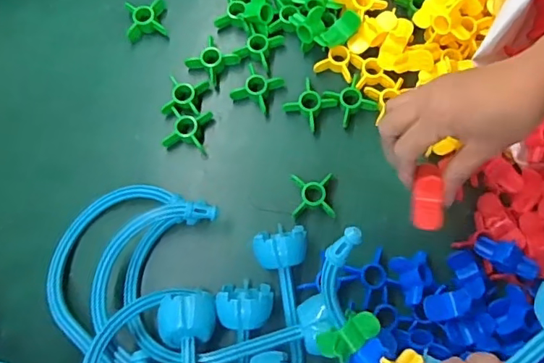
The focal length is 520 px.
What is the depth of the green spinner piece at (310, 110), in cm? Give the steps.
Edges: (338, 93), (309, 128)
Actual span ≈ 4.7 cm
Span in pixels = √((338 − 309)² + (128 − 93)²) = 45 px
Depth = focal length × actual span ÷ span in pixels = 520 × 4.7 ÷ 45 = 54.3 cm
